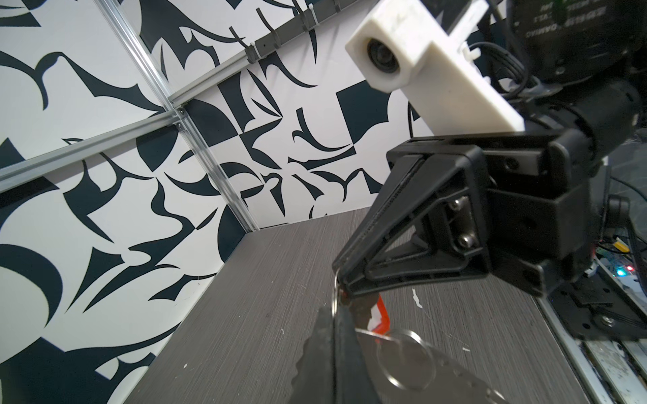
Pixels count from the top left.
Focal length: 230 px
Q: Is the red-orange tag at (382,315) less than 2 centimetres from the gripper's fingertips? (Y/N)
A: N
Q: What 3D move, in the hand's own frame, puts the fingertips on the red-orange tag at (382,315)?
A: 3.0 centimetres to the right, then 2.6 centimetres down, then 2.3 centimetres forward
